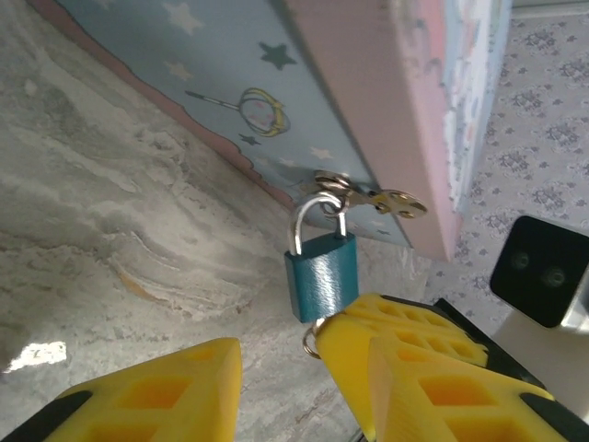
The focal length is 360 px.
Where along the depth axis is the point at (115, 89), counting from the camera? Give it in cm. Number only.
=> 9.0
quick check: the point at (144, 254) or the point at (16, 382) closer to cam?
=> point at (16, 382)
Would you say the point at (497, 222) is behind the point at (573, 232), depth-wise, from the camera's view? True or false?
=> true
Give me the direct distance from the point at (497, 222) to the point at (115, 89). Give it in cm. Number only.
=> 67.2
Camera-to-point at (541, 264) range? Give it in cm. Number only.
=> 14.8
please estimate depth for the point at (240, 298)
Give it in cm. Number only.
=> 15.9
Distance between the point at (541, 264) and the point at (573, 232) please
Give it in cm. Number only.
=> 1.8
